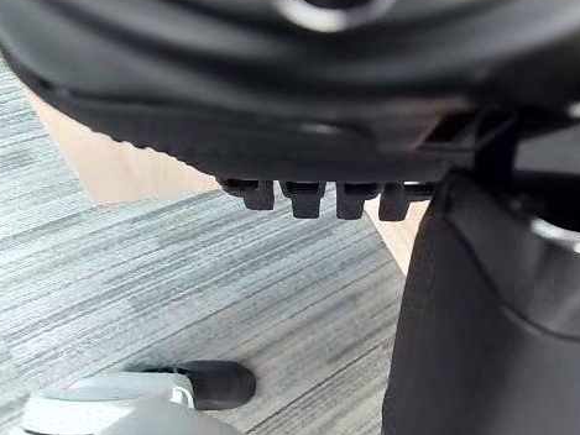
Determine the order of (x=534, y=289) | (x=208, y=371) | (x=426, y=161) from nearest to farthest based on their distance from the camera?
(x=534, y=289) → (x=426, y=161) → (x=208, y=371)

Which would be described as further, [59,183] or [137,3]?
[59,183]

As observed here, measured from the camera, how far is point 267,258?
634 mm

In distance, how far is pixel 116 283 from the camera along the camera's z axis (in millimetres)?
580

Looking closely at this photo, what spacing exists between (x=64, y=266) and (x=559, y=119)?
0.647 meters

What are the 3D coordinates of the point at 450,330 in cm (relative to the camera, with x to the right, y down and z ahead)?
(2.2, 1.5, 4.7)

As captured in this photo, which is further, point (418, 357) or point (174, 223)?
point (174, 223)

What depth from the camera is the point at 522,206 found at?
4.3 cm

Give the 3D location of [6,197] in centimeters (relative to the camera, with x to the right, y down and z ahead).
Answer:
(-40.8, -2.7, 58.8)

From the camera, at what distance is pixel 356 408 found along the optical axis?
22.74 inches

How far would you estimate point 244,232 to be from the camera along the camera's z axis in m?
0.641

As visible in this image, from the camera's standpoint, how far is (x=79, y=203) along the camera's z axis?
23.84 inches

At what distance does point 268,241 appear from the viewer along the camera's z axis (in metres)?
0.644

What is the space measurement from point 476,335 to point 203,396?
571 millimetres

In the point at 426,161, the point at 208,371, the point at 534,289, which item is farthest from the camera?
the point at 208,371

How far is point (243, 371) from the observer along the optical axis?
0.561 metres

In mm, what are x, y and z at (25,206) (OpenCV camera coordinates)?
(-384, -13, 589)

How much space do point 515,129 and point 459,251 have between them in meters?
0.017

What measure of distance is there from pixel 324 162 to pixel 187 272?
1.864 feet

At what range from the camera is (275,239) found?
64.8 centimetres

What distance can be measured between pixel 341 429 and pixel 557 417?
616 millimetres

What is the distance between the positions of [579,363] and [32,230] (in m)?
0.677

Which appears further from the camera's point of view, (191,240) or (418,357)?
(191,240)
